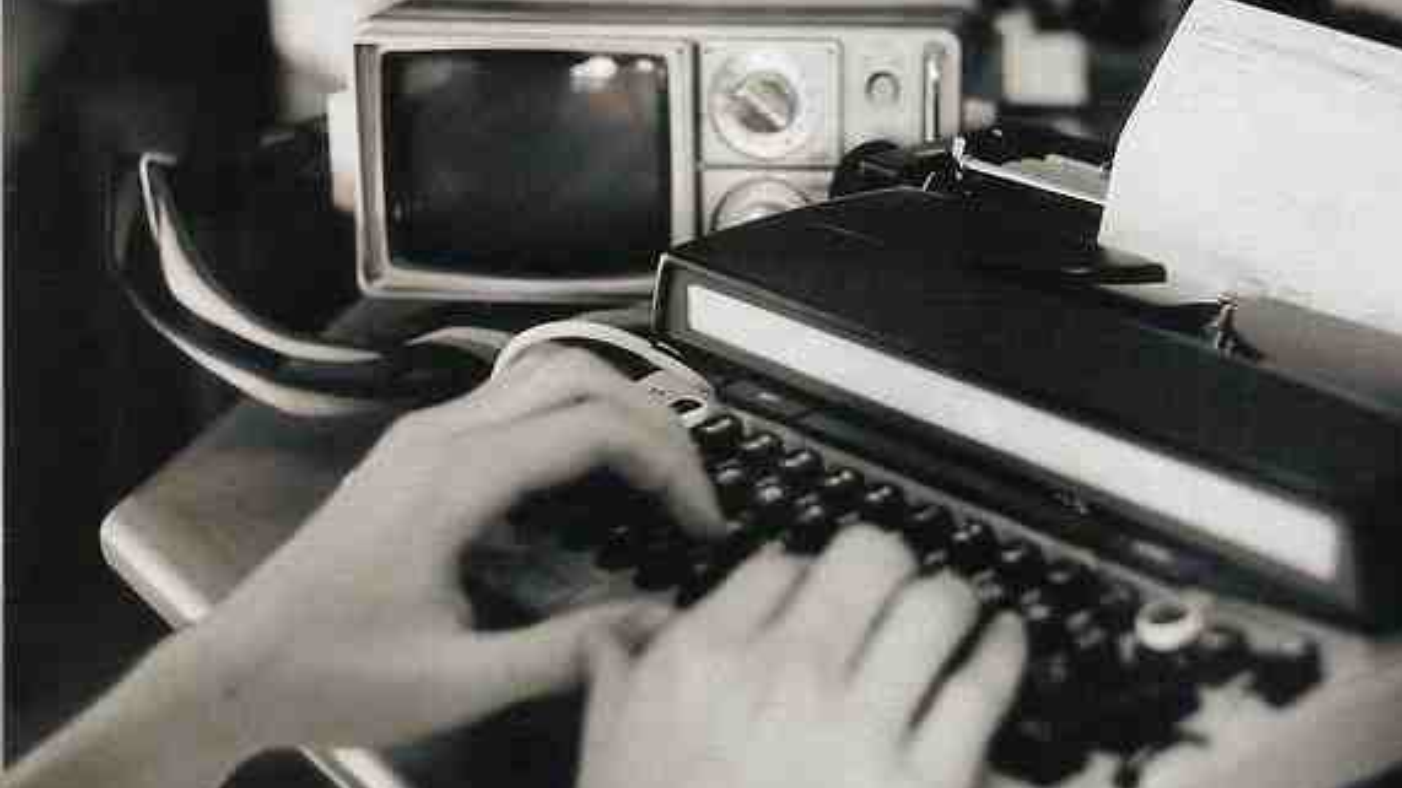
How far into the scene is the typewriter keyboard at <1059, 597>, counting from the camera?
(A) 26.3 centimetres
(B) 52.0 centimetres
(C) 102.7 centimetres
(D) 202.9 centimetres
(C)
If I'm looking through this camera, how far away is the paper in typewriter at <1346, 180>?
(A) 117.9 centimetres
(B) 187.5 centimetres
(A)
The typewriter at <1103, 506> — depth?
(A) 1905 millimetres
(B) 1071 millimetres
(B)
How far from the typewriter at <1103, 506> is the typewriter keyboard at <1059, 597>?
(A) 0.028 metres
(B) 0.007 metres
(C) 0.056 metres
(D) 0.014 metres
(C)
